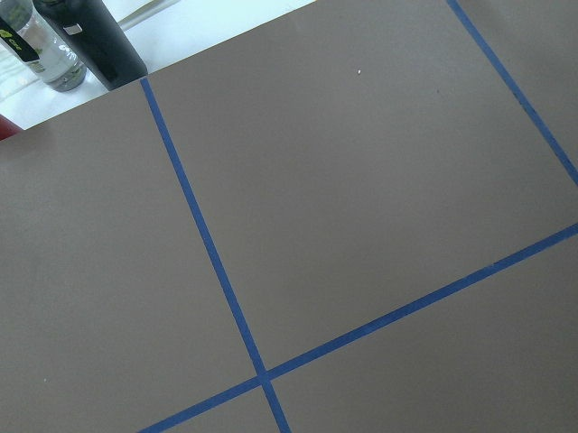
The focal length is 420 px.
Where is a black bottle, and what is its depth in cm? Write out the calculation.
Pixel: (83, 23)
Endpoints: (74, 51), (112, 17)
Apparent size = sqrt((112 - 74)**2 + (51 - 17)**2) = 51 px
Real size ~ 6.6 cm
Depth = focal length * real size / apparent size = 420 * 6.6 / 51 = 54.4 cm
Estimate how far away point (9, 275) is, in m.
0.49
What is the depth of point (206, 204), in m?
0.49
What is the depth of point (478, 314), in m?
0.43
